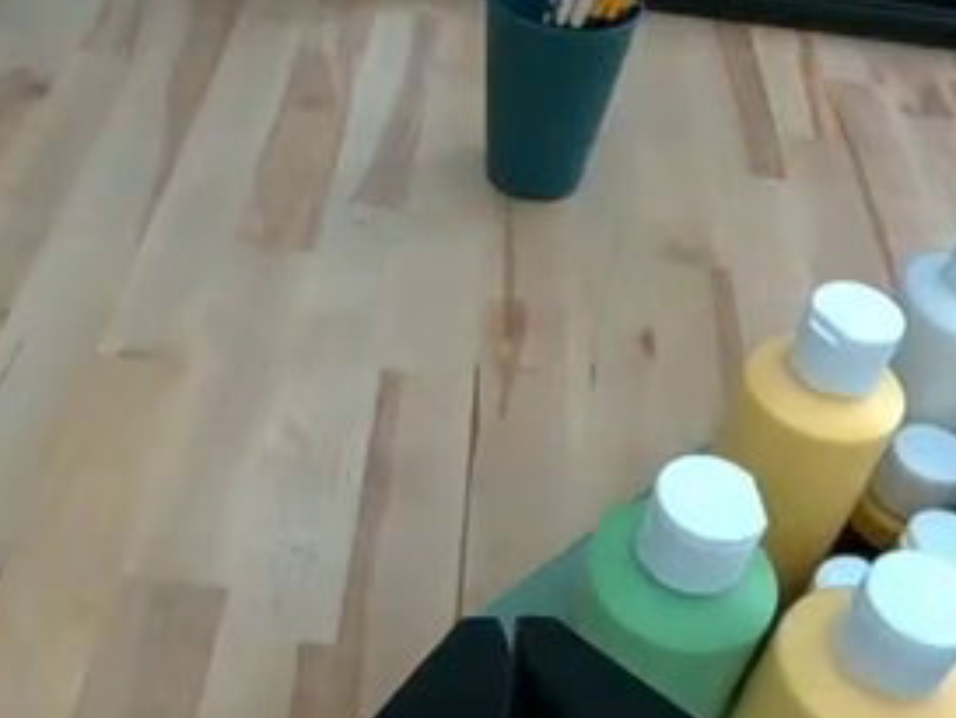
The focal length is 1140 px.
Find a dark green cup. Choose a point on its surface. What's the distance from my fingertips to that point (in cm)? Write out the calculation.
Where the fingertips would meet: at (537, 672), depth ≈ 10.9 cm
Dark green cup: at (551, 64), depth ≈ 56.1 cm
Forward = object depth - fingertip depth = 56.1 - 10.9 = 45.2 cm
Right of the fingertips ≈ 5.1 cm
Down from the fingertips ≈ -22.3 cm
Total distance = √(forward² + right² + down²) = √(45.2² + 5.1² + (-22.3)²) = 50.7 cm
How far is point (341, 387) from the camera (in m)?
0.519
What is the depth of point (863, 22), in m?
0.804
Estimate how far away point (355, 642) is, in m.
0.427
